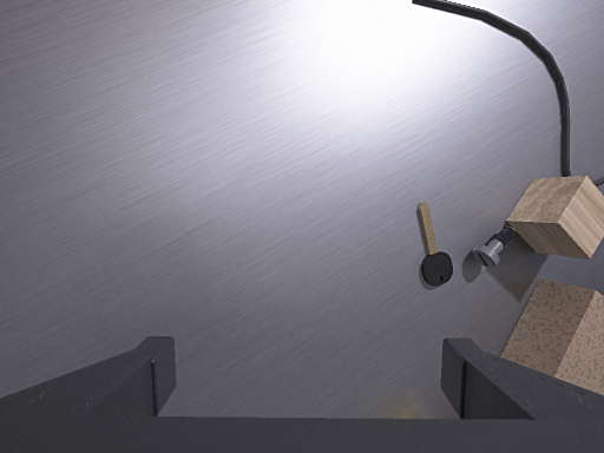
If the end effector should aim straight at the key, what in-plane move is needed in inches? Round it. Answer in JSON. Count right and up as positive.

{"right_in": 3, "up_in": 1}

Left of the end effector or right of it, where's the bolt? Answer in JSON.

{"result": "right"}

what in-plane offset gets the end effector aligned with the cube at (560, 216) in the wrist cam view
Report lengths in inches. Round it. Answer in JSON. Use signs: + is right and up.

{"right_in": 6, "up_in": 2}

